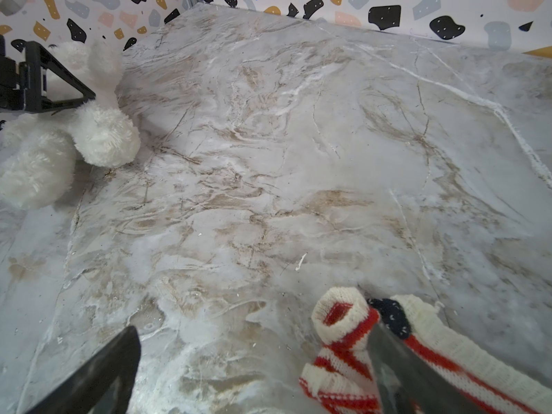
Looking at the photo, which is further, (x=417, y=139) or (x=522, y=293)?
(x=417, y=139)

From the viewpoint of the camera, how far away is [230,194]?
10.61 inches

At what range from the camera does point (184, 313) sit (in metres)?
0.21

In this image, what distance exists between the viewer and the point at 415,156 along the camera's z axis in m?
0.27

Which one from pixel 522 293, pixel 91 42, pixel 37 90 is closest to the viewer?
pixel 522 293

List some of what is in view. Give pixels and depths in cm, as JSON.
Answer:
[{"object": "red-and-white striped knitted sweater", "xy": [341, 344], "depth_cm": 16.2}, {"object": "bear", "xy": [47, 161], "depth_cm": 25.1}]

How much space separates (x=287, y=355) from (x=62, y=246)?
0.928 feet

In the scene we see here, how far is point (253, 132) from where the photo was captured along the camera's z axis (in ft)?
1.05

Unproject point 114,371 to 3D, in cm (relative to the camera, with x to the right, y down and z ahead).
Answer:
(-5.4, 5.1, 7.3)

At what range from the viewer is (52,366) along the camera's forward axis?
0.19 meters

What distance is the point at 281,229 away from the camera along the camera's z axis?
240mm

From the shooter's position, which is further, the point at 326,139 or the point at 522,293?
the point at 326,139

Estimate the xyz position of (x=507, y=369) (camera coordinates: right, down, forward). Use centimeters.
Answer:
(15.3, 10.1, 17.3)

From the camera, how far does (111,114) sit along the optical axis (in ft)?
0.86

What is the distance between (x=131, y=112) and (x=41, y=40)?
1.041 ft

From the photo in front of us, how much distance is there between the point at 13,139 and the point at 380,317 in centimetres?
45.2

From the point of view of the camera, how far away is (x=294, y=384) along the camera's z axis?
6.92 inches

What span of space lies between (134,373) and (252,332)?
0.392 feet
